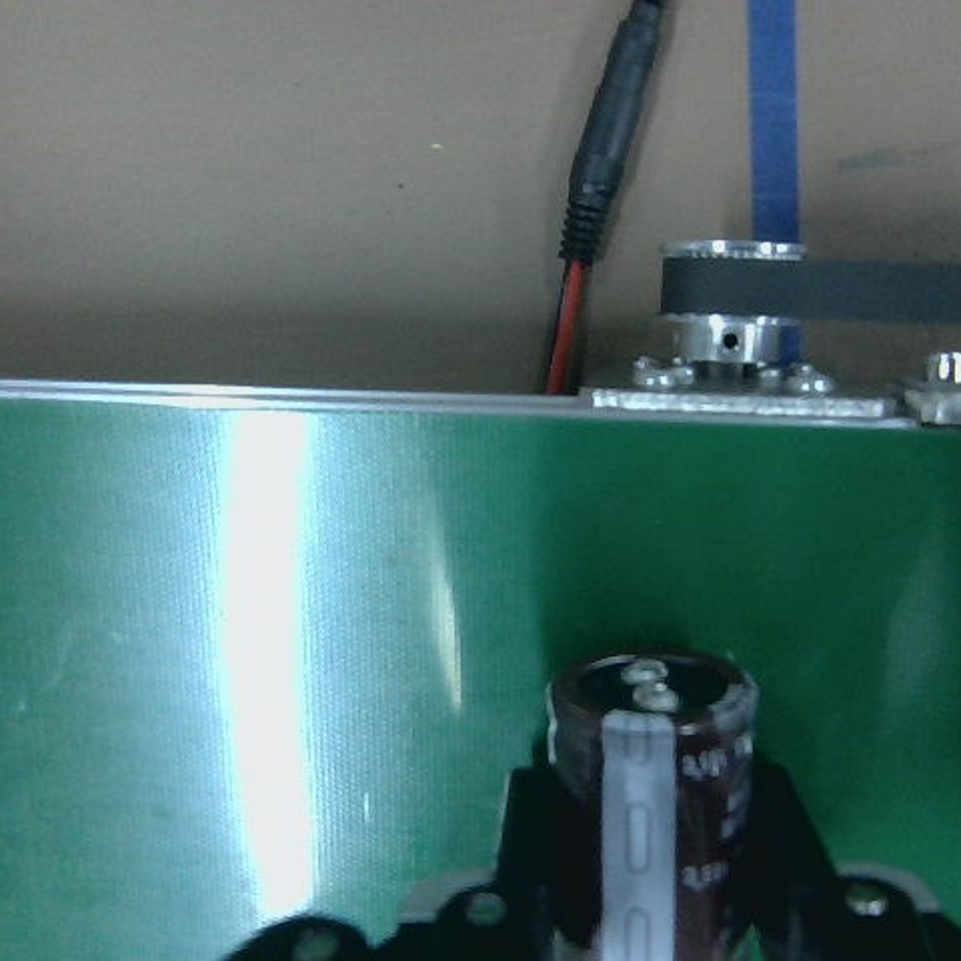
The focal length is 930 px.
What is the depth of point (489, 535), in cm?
16.0
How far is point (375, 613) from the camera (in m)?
0.163
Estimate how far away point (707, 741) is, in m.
0.125
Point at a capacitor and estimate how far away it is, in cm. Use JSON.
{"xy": [649, 741], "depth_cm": 12.3}
